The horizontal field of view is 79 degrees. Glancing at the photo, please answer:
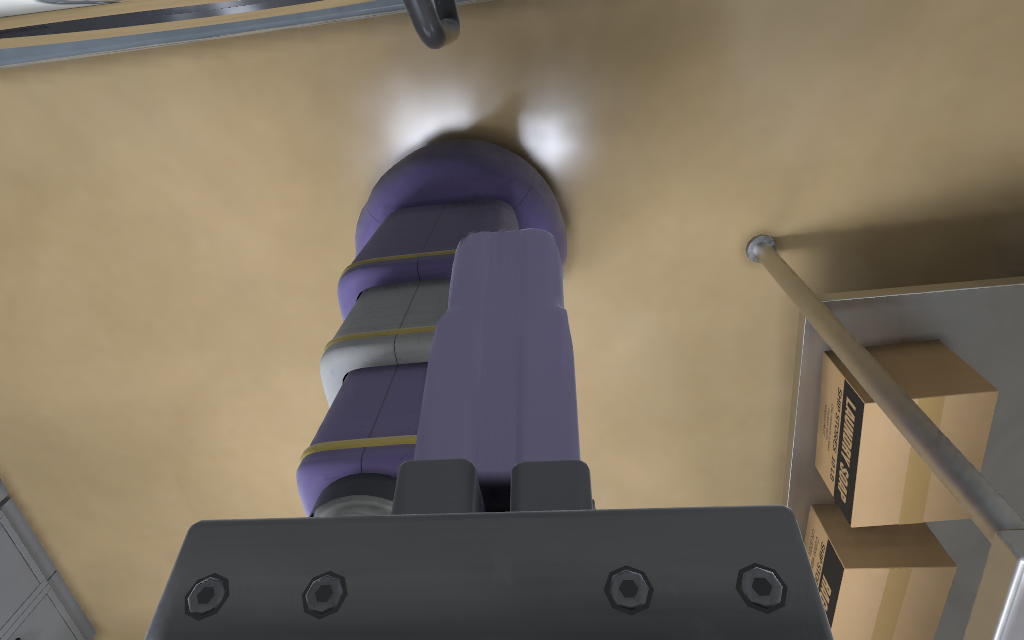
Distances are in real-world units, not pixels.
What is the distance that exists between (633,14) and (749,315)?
706 millimetres

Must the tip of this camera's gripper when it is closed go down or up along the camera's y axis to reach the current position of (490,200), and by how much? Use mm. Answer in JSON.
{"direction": "up", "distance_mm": 207}

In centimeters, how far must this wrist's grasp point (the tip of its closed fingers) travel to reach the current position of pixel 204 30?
99.5

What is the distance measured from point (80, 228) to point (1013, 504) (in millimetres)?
2111

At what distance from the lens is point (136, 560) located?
192.8cm

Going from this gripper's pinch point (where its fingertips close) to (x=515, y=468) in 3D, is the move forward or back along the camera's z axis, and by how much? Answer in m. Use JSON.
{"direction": "back", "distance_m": 0.045}

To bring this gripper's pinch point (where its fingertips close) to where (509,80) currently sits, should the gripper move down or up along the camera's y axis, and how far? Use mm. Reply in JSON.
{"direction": "up", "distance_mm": 465}

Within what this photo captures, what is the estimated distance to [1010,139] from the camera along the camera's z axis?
1251mm

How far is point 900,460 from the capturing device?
3.426 feet

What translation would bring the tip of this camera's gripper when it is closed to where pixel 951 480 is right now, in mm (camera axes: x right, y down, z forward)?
(492, 192, 570)

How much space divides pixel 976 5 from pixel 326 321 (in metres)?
1.472

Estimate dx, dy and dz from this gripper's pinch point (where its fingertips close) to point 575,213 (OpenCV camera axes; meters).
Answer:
(0.139, -0.220, 1.234)

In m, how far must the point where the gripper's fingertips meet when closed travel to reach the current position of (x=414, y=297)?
0.723

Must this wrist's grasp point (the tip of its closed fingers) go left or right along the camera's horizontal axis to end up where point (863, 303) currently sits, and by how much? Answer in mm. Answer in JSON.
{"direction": "right", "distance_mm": 620}

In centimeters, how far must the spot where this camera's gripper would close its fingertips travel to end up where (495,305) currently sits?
2.3

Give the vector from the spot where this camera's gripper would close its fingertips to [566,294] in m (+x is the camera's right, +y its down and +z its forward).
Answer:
(0.127, -0.047, 1.322)

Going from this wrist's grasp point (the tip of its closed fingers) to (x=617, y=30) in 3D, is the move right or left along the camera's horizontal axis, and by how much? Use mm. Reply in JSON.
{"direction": "right", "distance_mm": 202}

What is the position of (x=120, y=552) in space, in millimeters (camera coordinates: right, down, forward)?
(-1198, 712, 1916)

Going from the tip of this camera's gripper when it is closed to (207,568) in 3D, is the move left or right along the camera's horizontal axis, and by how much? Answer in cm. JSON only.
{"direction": "left", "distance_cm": 3.3}

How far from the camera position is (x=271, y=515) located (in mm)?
1815
